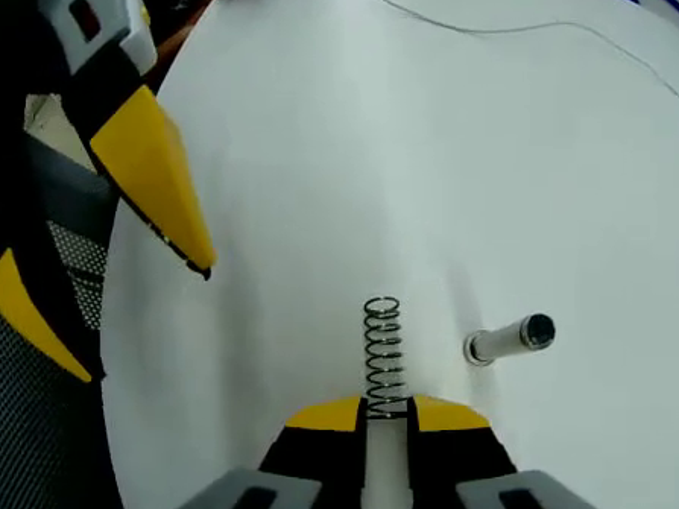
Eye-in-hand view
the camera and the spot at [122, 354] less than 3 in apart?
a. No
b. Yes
a
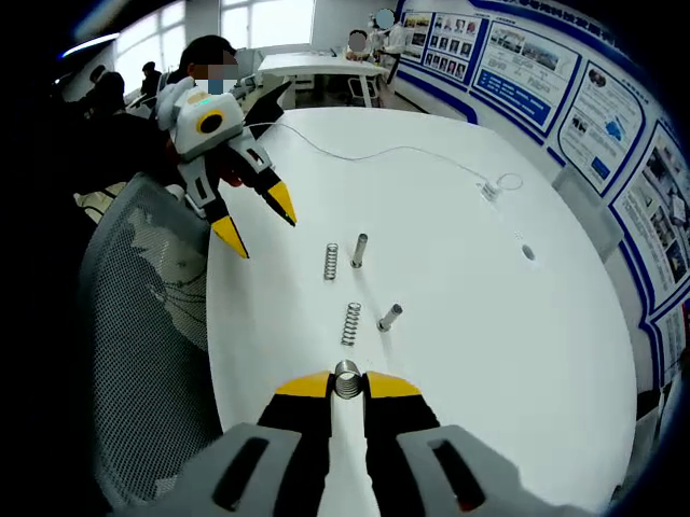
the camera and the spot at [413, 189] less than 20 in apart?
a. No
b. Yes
b
